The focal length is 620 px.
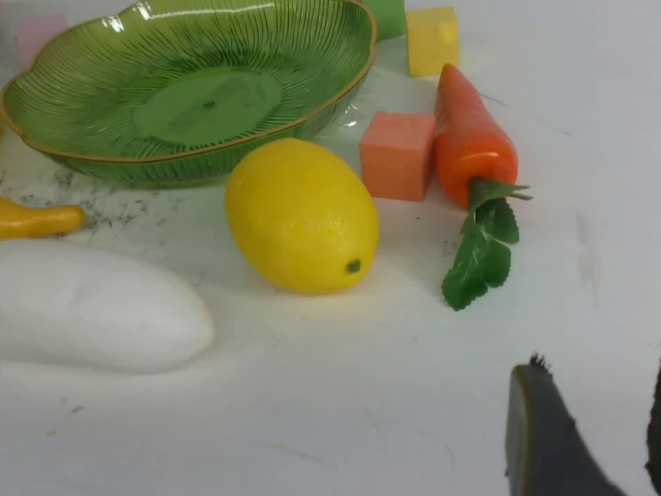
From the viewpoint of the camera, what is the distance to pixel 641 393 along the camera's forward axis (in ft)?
0.789

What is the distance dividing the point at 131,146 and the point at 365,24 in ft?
0.593

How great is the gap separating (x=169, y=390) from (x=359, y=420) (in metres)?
0.085

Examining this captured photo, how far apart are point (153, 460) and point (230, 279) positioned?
0.100 m

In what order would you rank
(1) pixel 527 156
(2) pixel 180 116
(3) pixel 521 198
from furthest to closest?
(2) pixel 180 116
(1) pixel 527 156
(3) pixel 521 198

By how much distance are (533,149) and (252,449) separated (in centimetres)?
23.9

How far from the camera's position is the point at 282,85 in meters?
0.463

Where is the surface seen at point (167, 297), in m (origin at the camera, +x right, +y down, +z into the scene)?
(-0.068, 0.021, 0.264)

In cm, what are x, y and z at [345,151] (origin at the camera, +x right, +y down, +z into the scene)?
(1.0, -6.0, 39.1)

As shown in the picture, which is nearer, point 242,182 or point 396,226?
point 242,182

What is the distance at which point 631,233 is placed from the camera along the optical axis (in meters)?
0.307

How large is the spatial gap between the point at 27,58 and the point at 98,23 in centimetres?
7.1

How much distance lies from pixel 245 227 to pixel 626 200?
19.9 cm

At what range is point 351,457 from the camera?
0.237 metres

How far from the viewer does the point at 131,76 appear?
1.609 ft

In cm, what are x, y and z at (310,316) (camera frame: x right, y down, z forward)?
(-1.0, 3.2, 29.3)

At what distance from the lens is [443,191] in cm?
34.9

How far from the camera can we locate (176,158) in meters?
0.340

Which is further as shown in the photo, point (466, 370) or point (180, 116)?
point (180, 116)

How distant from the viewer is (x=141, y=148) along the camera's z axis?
0.419m

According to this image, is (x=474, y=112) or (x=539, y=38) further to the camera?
(x=539, y=38)

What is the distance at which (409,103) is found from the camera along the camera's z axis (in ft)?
1.403

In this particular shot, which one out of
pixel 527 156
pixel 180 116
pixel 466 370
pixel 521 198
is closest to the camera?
pixel 466 370
